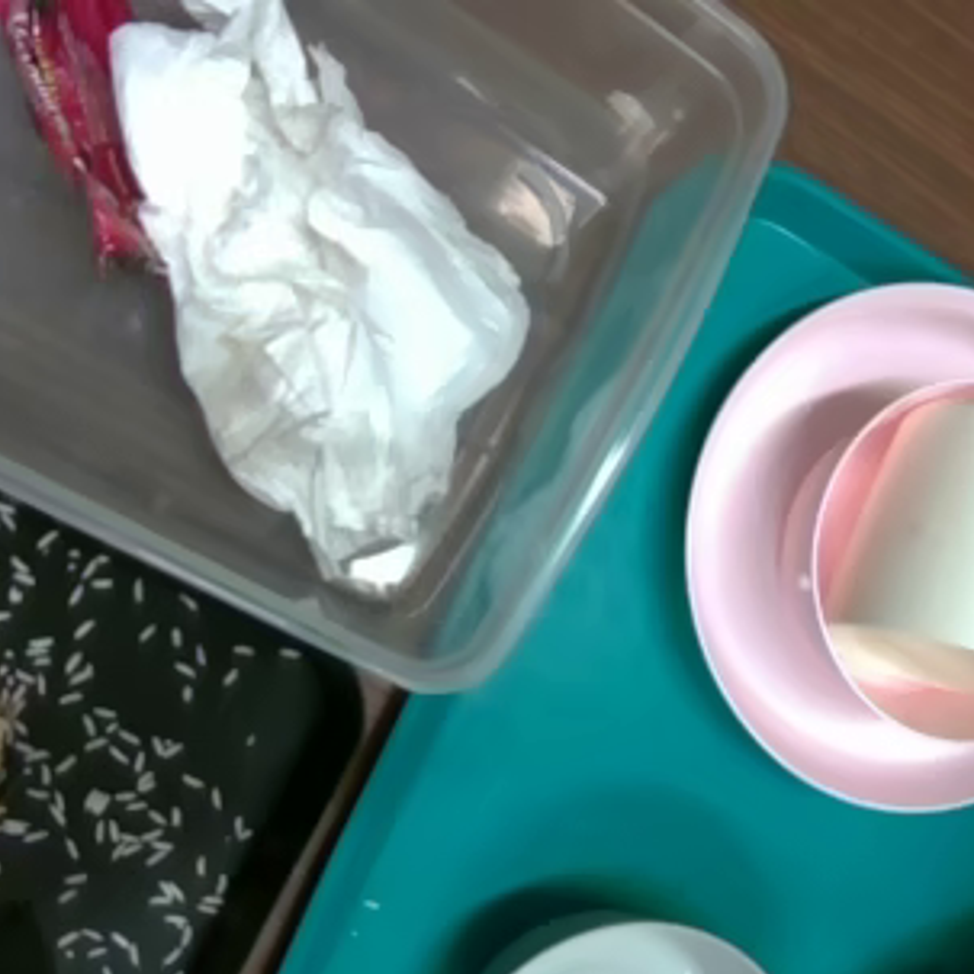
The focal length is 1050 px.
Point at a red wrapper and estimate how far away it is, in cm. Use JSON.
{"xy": [59, 85], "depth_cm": 27.6}
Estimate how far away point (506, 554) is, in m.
0.284
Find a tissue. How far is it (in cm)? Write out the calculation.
Location: (351, 310)
Edges: (112, 66), (452, 465)
Size in pixels = sqrt((452 - 112)**2 + (465 - 66)**2) = 524 px
Real size ~ 14.1 cm
Depth = focal length * real size / size in pixels = 1050 * 14.1 / 524 = 28.3 cm
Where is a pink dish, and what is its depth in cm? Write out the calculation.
Location: (904, 339)
Edges: (919, 287), (919, 808)
Size in pixels = 808 - 287 = 521 px
Real size ~ 18.7 cm
Depth = focal length * real size / size in pixels = 1050 * 18.7 / 521 = 37.7 cm
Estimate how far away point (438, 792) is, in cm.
34.9
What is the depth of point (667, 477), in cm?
36.5
